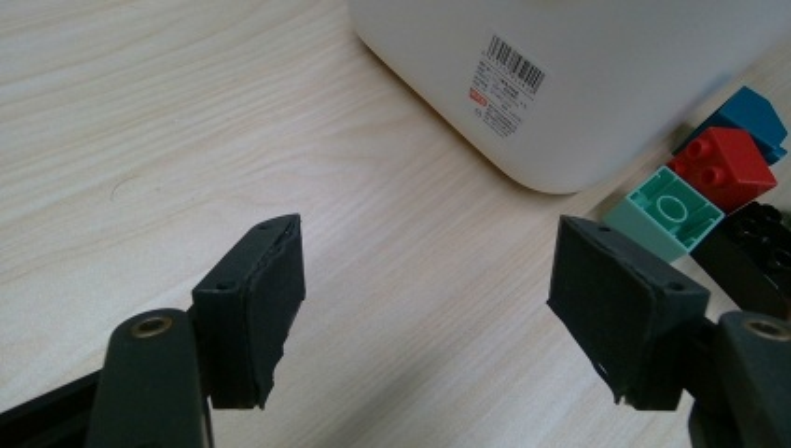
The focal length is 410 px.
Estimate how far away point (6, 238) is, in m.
0.151
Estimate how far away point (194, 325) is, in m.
0.068
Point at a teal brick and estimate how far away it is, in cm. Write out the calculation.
Location: (666, 217)
Endpoints: (636, 189), (693, 246)
Span in pixels = sqrt((693 - 636)^2 + (246 - 189)^2) = 81 px
Actual span ≈ 3.2 cm
Distance from the camera = focal length * actual span / span in pixels = 410 * 3.2 / 81 = 16.2 cm
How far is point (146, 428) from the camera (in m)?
0.047
